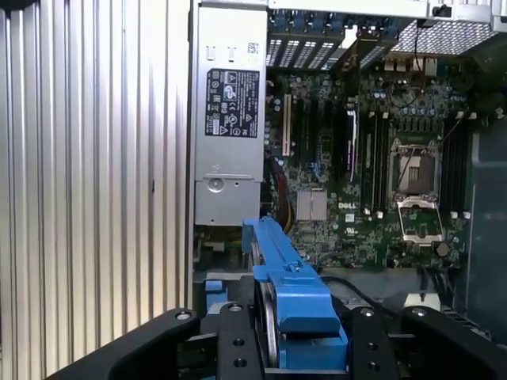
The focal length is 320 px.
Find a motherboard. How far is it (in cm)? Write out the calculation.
Location: (372, 161)
Endpoints: (364, 266), (371, 69)
Size in the image = sqrt((371 - 364)**2 + (266 - 69)**2) = 197 px
True size ~ 29.7 cm
Depth = focal length * true size / size in the image = 320 * 29.7 / 197 = 48.2 cm
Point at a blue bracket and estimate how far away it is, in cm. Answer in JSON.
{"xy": [305, 312], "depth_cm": 10.4}
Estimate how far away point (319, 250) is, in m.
0.475
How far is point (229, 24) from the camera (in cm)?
30.3
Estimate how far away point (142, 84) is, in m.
0.471
